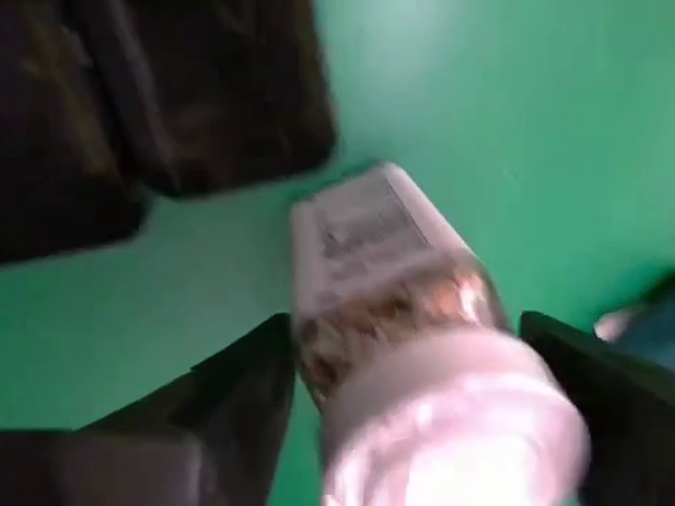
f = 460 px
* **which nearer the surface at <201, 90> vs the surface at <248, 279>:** surface at <201, 90>
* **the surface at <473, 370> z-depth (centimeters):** 6.3
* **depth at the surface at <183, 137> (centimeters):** 7.8
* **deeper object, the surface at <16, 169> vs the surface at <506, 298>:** surface at <506, 298>
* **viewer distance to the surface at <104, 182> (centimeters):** 8.0
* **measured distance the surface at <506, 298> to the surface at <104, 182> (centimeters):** 16.4
